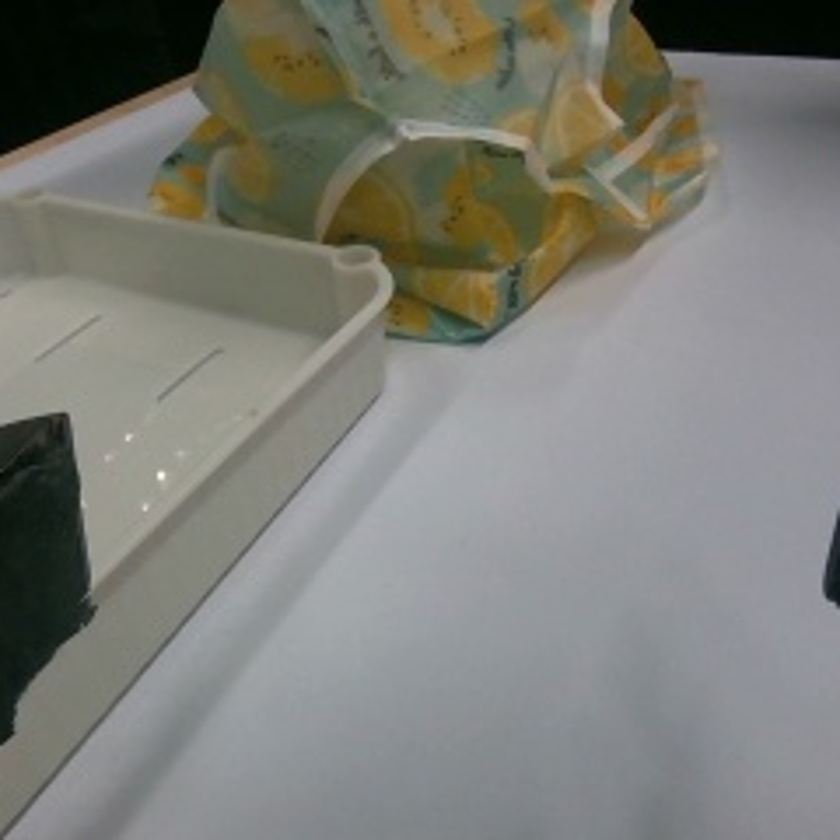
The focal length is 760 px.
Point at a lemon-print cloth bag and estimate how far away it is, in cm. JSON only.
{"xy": [453, 131], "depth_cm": 26.2}
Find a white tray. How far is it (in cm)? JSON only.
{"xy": [180, 330], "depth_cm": 29.7}
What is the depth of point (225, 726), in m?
0.170
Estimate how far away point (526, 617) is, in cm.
18.7
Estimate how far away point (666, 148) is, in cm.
35.9
